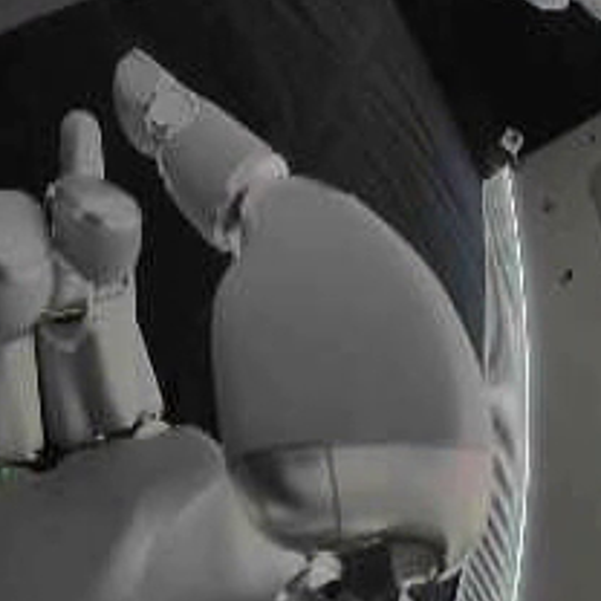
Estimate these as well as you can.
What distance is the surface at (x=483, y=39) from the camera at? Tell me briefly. 2.79 meters from the camera.
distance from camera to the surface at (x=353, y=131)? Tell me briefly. 1.71 meters, roughly.
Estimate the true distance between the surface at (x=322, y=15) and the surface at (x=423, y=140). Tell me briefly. 1.02 meters or so.
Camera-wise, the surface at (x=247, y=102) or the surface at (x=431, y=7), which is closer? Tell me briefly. The surface at (x=247, y=102), I think.
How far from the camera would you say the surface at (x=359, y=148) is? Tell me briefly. About 1.72 meters from the camera.
